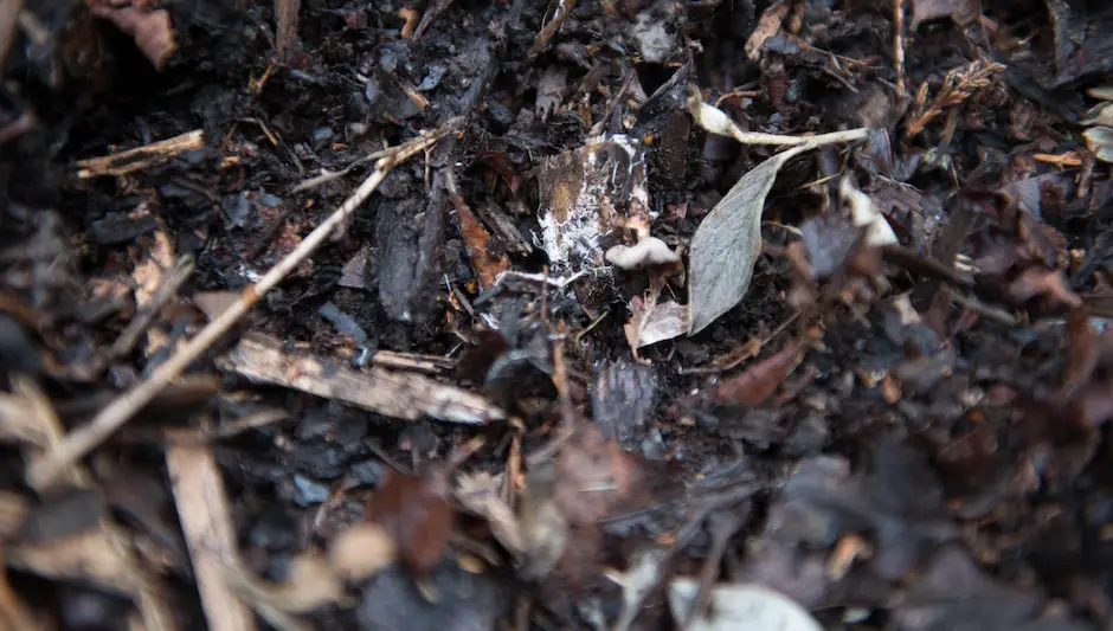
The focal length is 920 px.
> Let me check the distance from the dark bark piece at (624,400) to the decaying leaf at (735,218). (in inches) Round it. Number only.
2
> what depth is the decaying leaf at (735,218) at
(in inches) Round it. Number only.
9
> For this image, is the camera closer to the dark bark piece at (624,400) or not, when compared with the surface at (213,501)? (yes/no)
no
